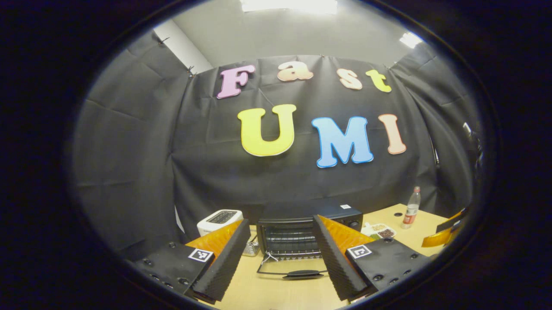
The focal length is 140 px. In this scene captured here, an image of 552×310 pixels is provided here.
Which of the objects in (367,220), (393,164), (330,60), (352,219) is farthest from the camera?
(330,60)

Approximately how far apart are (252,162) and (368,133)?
0.74 meters

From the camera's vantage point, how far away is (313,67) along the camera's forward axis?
83.7cm

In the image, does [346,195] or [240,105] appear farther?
[240,105]

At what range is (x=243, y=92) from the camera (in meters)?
0.85

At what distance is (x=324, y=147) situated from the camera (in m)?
0.74

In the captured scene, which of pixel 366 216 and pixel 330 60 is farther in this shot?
pixel 330 60

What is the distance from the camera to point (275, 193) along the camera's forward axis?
2.435 ft

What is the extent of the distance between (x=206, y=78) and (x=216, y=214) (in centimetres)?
119.8

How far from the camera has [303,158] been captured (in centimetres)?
74.1

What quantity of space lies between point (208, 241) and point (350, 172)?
791 mm

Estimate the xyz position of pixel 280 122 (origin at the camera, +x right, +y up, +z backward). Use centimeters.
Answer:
(2.2, 22.8, -77.4)

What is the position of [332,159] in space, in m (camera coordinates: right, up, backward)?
(0.313, -0.010, -0.726)

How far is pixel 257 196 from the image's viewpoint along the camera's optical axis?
0.75 meters

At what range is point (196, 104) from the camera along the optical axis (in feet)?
2.78

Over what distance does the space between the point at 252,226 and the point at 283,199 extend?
0.28 metres

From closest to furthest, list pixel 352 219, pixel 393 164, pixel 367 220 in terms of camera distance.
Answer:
1. pixel 352 219
2. pixel 367 220
3. pixel 393 164

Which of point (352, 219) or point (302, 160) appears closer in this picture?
point (352, 219)

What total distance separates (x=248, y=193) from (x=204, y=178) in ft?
0.97

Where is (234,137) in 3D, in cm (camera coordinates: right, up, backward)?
(-24.9, 13.1, -77.8)

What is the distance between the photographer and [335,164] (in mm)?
722

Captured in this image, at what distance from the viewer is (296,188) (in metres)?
0.73

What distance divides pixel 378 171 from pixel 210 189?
1.05m
